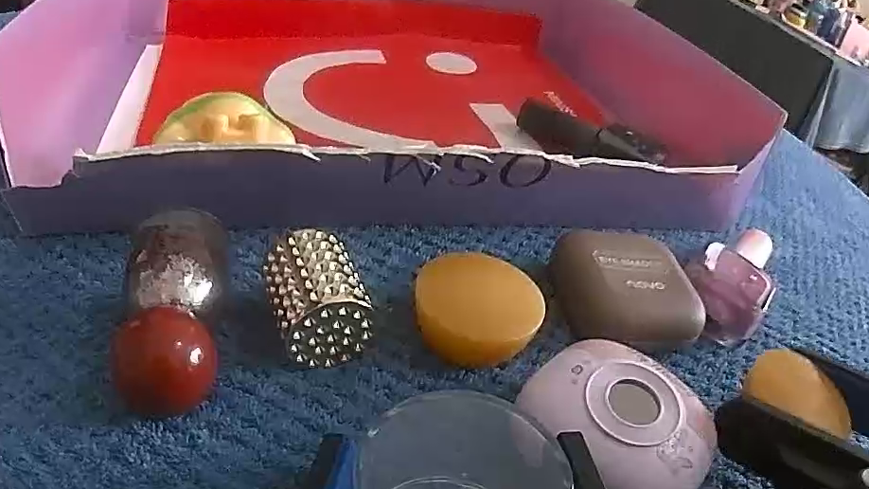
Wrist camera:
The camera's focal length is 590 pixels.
the shallow purple box at [73, 65] is the destination; in depth from the camera, the studded gold cylinder goes farther
The horizontal direction the studded gold cylinder must move in the image to reach the shallow purple box at [73, 65] is left.
Sliding the studded gold cylinder over to the shallow purple box at [73, 65] would move it in the image in this vertical direction: up.
